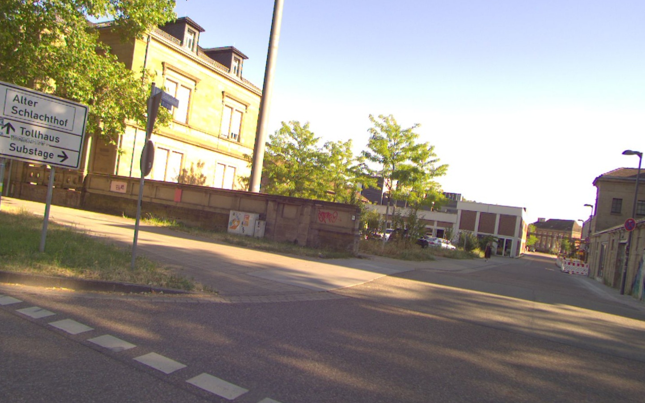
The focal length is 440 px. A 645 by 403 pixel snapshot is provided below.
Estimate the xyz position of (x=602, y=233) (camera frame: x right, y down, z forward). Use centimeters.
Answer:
(2118, 239, 3500)

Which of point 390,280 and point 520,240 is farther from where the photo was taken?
point 520,240

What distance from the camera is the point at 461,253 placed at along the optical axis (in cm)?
3713

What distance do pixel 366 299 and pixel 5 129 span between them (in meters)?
6.92

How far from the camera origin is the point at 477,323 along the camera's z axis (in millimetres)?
7214

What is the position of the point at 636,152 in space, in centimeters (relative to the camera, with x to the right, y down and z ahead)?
(1455, -219, 2168)

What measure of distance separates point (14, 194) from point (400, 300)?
2354 cm

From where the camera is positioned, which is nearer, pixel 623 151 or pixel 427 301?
pixel 427 301

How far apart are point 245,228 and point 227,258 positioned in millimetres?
5583

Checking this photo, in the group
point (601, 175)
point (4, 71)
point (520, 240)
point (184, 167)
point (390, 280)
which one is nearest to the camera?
point (390, 280)

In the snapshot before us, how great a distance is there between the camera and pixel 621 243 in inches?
1046

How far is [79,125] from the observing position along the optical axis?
8.14 metres

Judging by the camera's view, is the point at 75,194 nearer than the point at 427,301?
No

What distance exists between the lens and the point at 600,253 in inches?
1371

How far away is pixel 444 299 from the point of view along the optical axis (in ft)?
29.0

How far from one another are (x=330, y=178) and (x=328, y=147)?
3.80m

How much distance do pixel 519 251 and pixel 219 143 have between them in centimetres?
5340

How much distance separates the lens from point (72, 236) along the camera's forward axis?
10.6 m

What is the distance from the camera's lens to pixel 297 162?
80.9ft

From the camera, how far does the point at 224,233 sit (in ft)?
45.9

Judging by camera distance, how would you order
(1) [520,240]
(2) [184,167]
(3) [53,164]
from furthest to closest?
(1) [520,240]
(2) [184,167]
(3) [53,164]

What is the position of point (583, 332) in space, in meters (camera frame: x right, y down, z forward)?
(4.30, 2.09, 7.55)

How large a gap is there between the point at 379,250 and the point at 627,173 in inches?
1220
